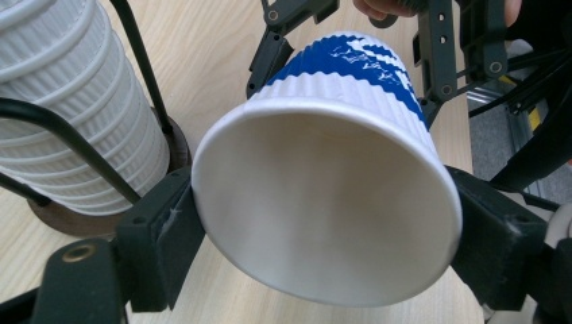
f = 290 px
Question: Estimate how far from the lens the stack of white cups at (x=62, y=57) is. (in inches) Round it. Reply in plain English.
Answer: About 4 inches.

